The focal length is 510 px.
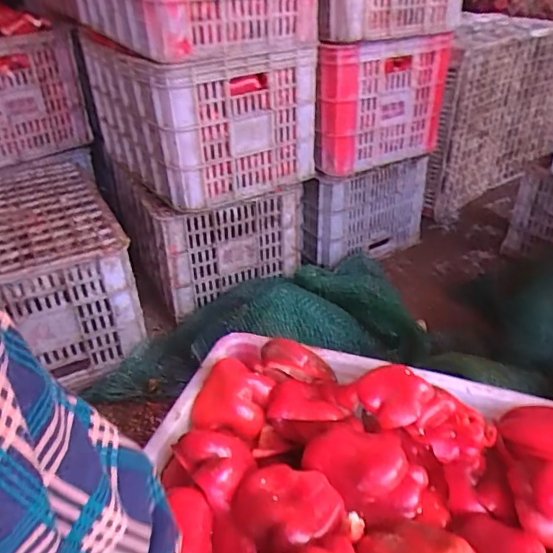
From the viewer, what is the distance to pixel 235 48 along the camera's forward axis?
0.87 m

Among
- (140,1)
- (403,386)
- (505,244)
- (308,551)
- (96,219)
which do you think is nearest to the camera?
(308,551)

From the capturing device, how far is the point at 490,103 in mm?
1533

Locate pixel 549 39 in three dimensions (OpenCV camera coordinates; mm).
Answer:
(894, -777, 1683)

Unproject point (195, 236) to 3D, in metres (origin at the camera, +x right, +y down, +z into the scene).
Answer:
(-0.170, -0.085, 1.077)

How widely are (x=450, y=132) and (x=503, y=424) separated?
3.603 ft

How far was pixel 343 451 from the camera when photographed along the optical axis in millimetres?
529

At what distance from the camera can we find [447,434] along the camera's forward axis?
22.30 inches

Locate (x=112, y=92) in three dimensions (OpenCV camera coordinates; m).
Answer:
(-0.333, -0.375, 1.047)

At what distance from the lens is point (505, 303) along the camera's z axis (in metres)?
1.13

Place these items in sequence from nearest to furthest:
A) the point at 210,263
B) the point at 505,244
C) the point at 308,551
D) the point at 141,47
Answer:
the point at 308,551 < the point at 141,47 < the point at 210,263 < the point at 505,244

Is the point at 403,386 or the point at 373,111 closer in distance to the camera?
the point at 403,386

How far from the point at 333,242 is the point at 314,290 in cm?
20.1

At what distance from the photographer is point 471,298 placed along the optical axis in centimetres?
118.6

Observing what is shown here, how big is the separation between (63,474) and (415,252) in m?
1.34

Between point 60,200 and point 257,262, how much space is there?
1.472 ft

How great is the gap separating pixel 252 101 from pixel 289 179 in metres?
0.21

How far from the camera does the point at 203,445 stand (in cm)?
53.6

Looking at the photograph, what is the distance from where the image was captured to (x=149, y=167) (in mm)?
1077

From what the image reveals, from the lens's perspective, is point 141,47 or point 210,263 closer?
point 141,47

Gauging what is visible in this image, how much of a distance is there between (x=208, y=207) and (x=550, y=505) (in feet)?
2.52

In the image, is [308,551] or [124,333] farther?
[124,333]

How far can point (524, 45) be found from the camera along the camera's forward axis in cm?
155.5
